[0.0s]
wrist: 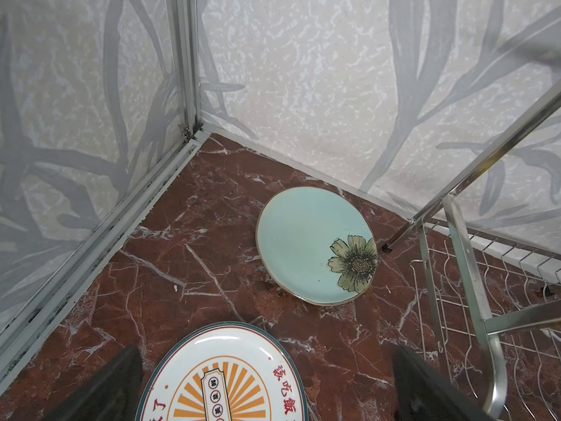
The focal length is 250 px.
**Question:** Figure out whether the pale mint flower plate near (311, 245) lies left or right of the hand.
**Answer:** Right

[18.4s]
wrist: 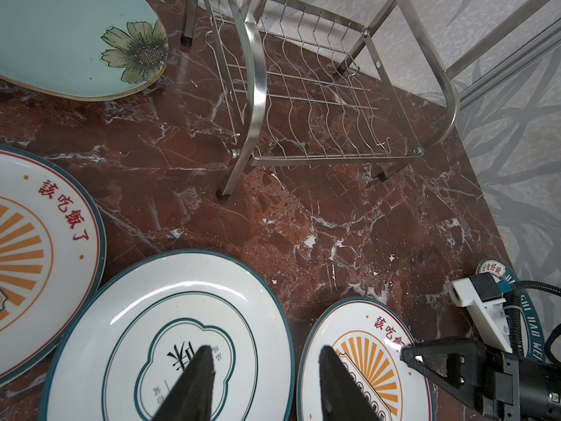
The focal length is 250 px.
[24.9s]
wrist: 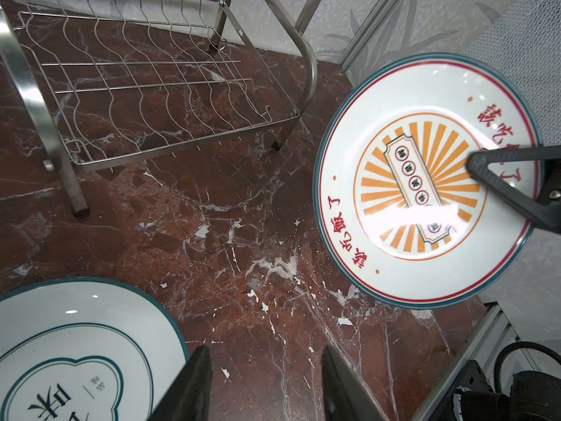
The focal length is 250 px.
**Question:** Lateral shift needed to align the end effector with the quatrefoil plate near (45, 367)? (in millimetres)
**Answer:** 189 millimeters left

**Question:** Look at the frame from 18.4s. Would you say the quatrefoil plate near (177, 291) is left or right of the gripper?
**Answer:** Left

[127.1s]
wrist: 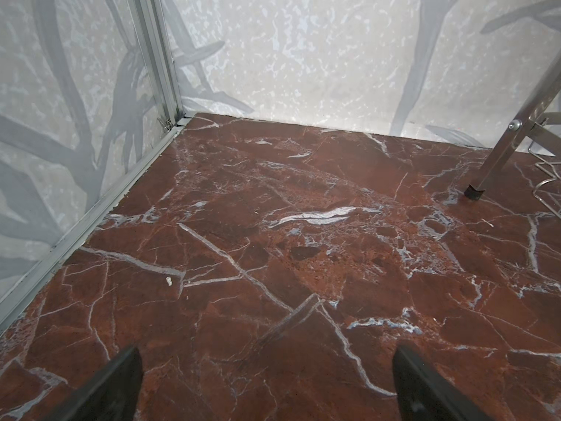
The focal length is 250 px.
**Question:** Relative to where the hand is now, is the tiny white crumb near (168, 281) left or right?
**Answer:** Left

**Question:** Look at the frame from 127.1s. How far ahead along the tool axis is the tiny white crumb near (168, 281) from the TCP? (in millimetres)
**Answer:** 107 millimeters

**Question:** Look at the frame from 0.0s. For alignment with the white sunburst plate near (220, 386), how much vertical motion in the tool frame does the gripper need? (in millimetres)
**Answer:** 202 millimeters down

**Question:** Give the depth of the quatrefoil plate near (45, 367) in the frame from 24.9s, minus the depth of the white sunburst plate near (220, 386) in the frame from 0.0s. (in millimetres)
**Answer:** -77 millimeters

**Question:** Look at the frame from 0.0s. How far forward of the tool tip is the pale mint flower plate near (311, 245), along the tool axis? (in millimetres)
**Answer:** 283 millimeters

